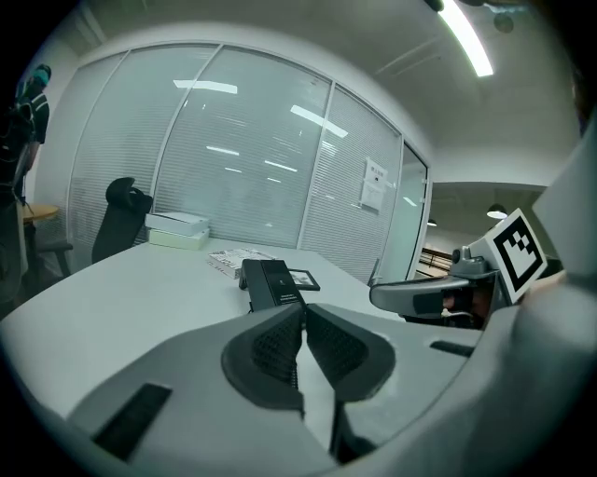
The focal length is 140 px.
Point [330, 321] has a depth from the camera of 7.9 cm.
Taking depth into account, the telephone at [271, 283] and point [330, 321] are 25.2 cm apart.
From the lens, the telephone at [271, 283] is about 31.0 cm away.
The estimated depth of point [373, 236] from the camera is 139.2 cm.
